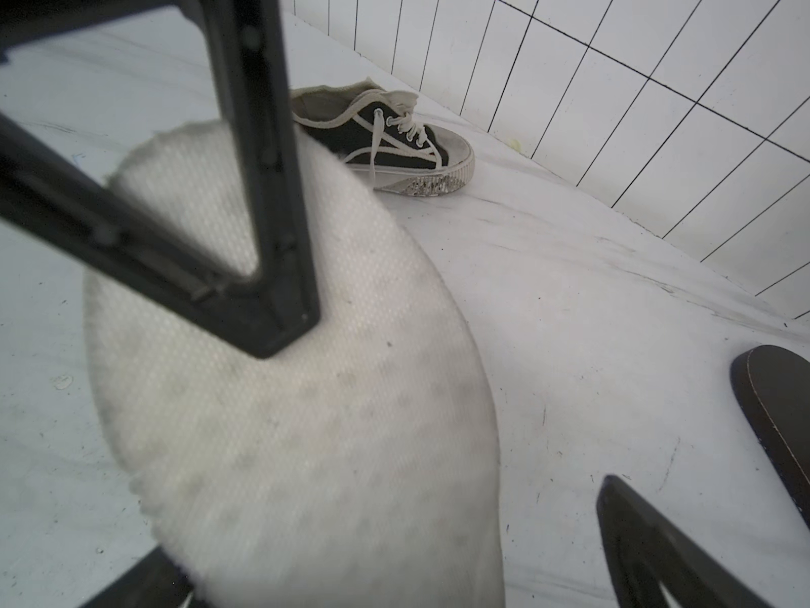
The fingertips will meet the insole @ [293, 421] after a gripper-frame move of 27 mm left, 37 mm up and 11 mm back.
